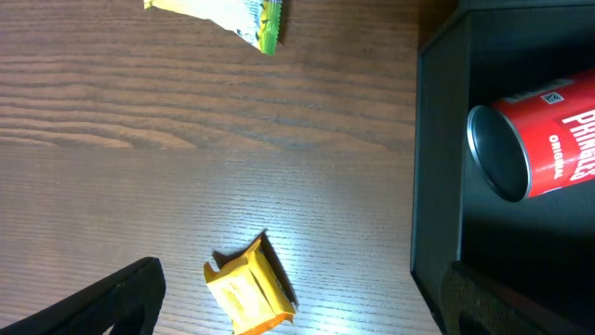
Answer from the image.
Question: One statement says the can at (532, 131) is right of the image centre; another says it is left. Which should be rejected, the first or the second?
Answer: the second

Question: To keep a tool well away from the yellow packet at (244, 285), on which side of the can at (532, 131) should it wait, left or right in the image?
Answer: right

